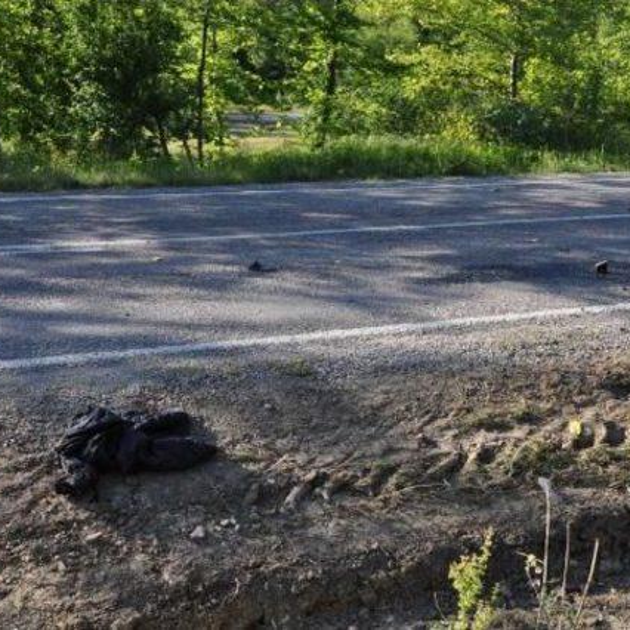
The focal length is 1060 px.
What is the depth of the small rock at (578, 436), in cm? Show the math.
Edges: (577, 418), (577, 450)
True span: about 14.6 cm
Span in the image = 450 - 418 = 32 px
Depth = focal length * true span / span in the image = 1060 * 14.6 / 32 = 483.6 cm
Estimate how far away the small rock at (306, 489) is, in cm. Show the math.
Edges: (281, 509), (323, 472)
True span: about 23.1 cm
Span in the image = sqrt((323 - 281)^2 + (509 - 472)^2) = 56 px
Depth = focal length * true span / span in the image = 1060 * 23.1 / 56 = 437.2 cm
